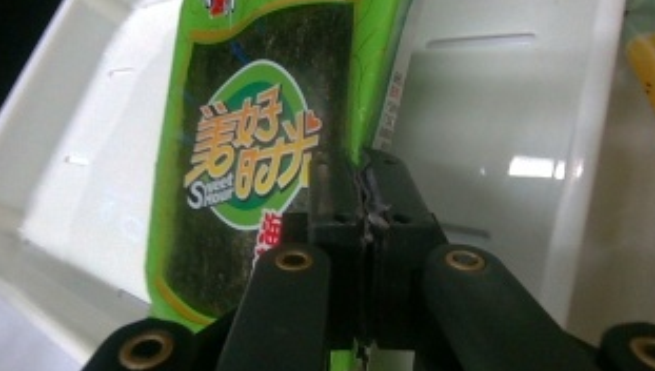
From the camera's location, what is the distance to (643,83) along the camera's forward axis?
0.349ft

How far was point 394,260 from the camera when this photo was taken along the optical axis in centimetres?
7.8

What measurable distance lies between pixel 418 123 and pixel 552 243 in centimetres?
5.6

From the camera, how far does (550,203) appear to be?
0.389 ft

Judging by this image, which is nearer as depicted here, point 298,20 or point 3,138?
point 298,20

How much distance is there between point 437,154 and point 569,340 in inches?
3.54

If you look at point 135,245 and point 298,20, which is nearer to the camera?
point 298,20

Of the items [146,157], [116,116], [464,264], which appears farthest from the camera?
[116,116]

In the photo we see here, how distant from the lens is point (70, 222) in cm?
24.9

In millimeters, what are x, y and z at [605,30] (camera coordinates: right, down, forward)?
(76, -43, 127)

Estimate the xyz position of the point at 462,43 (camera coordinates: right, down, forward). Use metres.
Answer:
(0.045, -0.047, 0.153)

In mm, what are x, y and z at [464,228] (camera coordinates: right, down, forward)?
(38, 12, 129)

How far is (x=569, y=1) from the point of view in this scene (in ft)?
0.448

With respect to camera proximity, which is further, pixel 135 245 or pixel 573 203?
pixel 135 245

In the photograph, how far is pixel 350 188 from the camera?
0.091 metres

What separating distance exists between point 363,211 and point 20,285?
0.630 feet

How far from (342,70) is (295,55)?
0.023 meters

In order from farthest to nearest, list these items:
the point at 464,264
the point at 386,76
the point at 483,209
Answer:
1. the point at 483,209
2. the point at 386,76
3. the point at 464,264

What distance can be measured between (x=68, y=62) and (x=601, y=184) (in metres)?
0.308

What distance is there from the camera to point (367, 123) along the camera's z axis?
0.350 ft

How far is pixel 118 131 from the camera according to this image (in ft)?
0.848

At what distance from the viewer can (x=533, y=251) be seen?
11.6 centimetres

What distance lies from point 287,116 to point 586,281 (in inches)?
3.40
